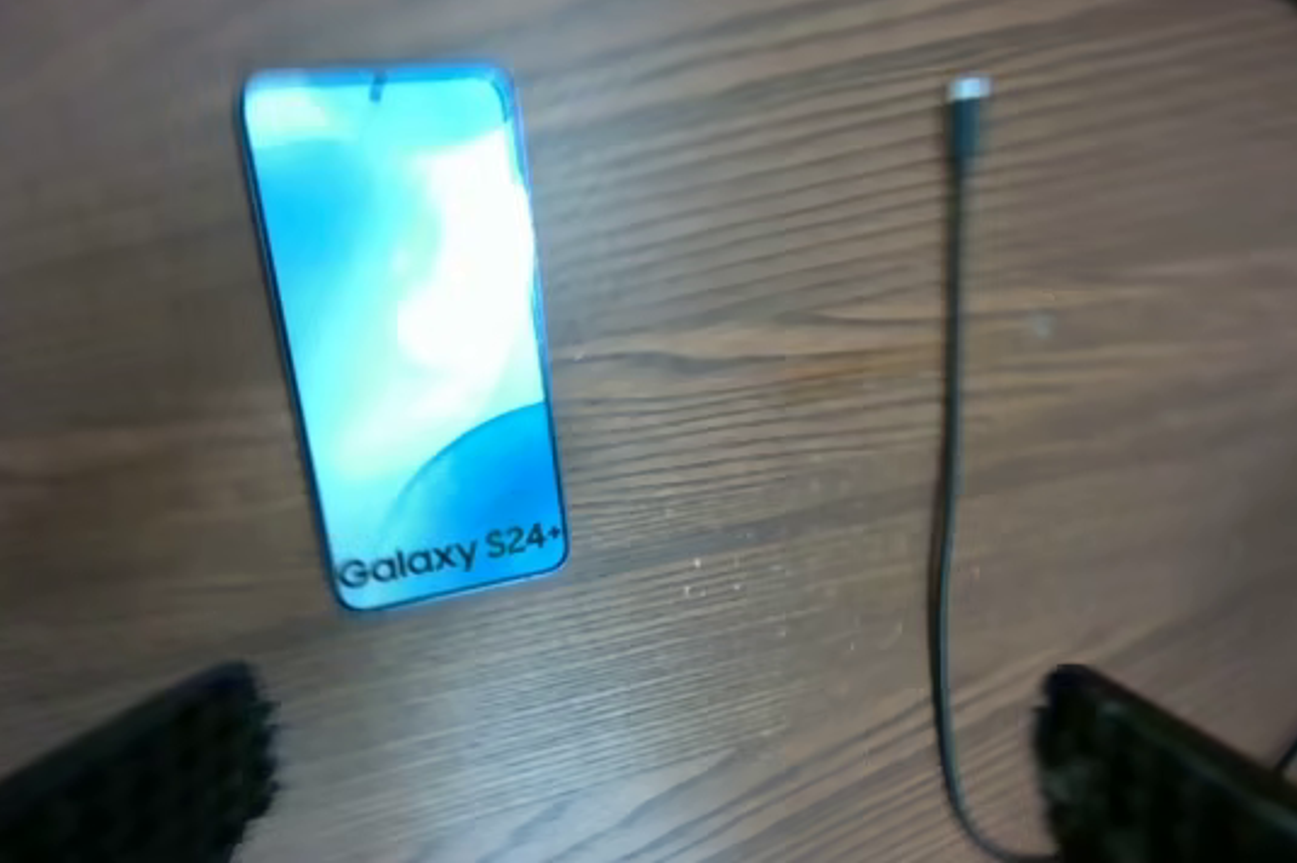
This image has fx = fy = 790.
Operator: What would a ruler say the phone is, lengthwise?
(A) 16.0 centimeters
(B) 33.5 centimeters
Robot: A
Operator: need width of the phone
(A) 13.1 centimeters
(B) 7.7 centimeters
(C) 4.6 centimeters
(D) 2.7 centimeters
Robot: B
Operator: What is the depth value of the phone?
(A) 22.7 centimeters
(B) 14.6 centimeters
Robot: A
